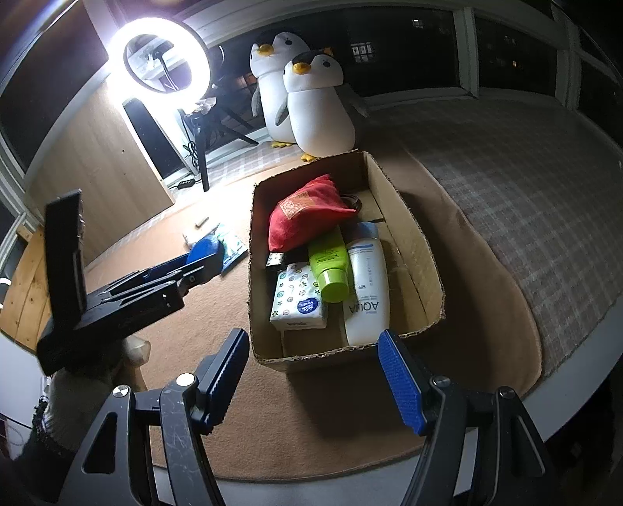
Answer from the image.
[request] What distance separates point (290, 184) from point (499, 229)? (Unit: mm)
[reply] Close to 314 millimetres.
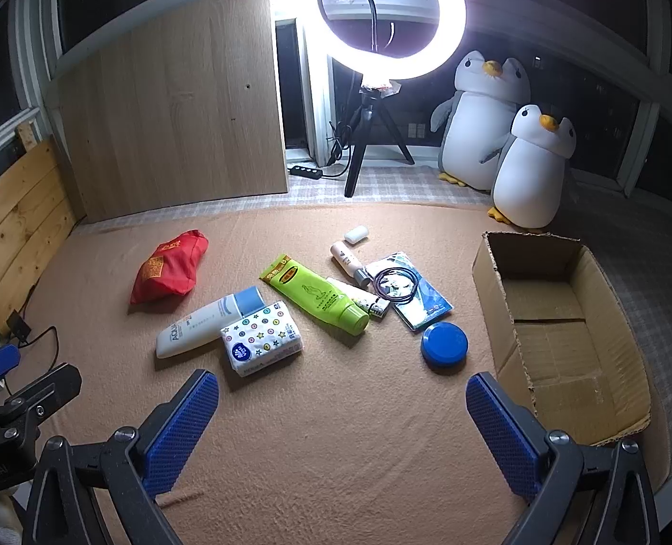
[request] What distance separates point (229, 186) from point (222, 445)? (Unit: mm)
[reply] Close to 457 millimetres.
